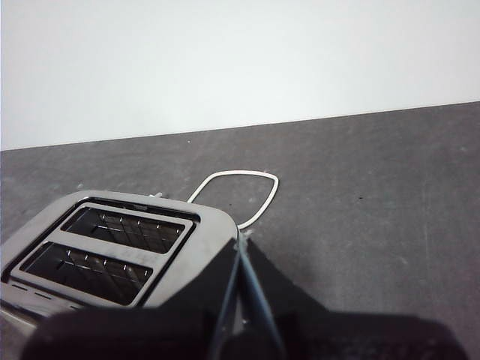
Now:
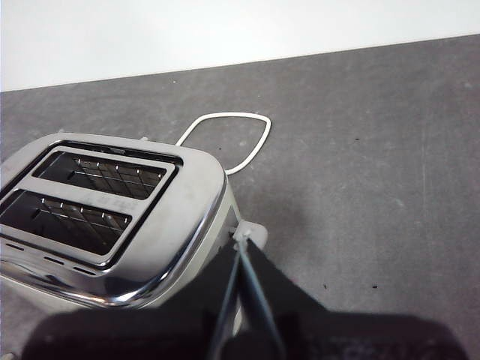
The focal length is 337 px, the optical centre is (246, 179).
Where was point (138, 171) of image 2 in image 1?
[158, 226]
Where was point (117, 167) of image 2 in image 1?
[138, 222]
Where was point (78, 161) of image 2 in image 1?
[102, 216]
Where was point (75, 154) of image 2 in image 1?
[100, 209]
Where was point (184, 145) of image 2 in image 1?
[197, 202]
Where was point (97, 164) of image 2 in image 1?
[120, 219]
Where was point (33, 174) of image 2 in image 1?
[61, 228]
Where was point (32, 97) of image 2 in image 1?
[55, 153]
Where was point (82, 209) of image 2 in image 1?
[105, 262]
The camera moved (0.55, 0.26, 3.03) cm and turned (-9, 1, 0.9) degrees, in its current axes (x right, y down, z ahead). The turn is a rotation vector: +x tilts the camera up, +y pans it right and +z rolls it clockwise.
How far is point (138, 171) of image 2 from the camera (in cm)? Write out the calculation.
Same point in image 1: (158, 226)
Lens distortion: small
Without the rotation = (158, 226) rotated by (9, -1, -0.9) degrees = (153, 174)
Shift in x = 153 - 138 = 15 px
Pixels from centre = 153 - 246 = -93 px
Depth = (focal length * move right - pixels from centre * move ahead) / shift = (337 * 0.55 - (-93) * 3.03) / 15 = (185.35 - (-281.79)) / 15 = 467.14 / 15 = 31.1 cm
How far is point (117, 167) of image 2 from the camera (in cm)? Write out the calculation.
Same point in image 1: (138, 222)
Lens distortion: small
Without the rotation = (138, 222) rotated by (9, -1, -0.9) degrees = (133, 171)
Shift in x = 133 - 117 = 16 px
Pixels from centre = 133 - 246 = -113 px
Depth = (focal length * move right - pixels from centre * move ahead) / shift = (337 * 0.55 - (-113) * 3.03) / 16 = (185.35 - (-342.39)) / 16 = 527.74 / 16 = 33.0 cm
